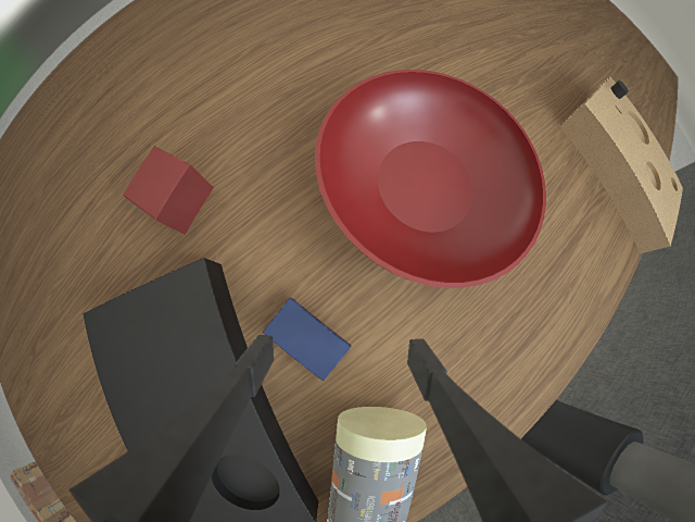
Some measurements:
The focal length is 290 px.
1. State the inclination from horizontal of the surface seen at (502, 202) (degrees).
36
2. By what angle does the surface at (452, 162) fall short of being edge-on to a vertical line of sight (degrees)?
89
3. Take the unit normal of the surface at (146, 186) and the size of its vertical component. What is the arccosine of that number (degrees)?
0
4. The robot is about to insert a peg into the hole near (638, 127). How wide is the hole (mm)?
49
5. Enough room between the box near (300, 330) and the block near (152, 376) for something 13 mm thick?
yes
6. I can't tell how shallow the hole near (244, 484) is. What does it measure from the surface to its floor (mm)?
11
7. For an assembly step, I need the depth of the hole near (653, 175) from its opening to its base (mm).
7
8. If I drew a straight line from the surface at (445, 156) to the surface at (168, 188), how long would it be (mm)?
218
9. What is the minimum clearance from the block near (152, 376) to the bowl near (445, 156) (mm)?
89
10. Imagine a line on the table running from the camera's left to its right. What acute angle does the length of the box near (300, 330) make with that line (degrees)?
38
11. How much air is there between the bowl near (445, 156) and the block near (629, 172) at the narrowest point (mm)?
115
